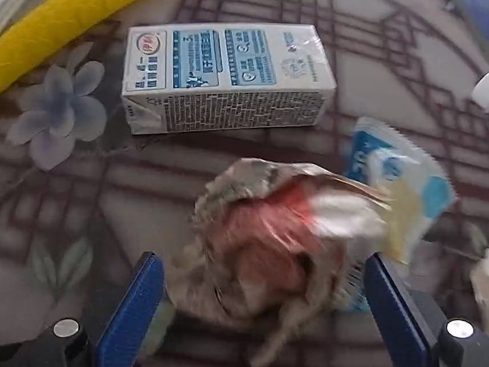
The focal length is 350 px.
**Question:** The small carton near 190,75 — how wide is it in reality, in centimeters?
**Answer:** approximately 6.0 centimeters

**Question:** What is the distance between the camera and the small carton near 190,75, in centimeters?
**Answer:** approximately 16.7 centimeters

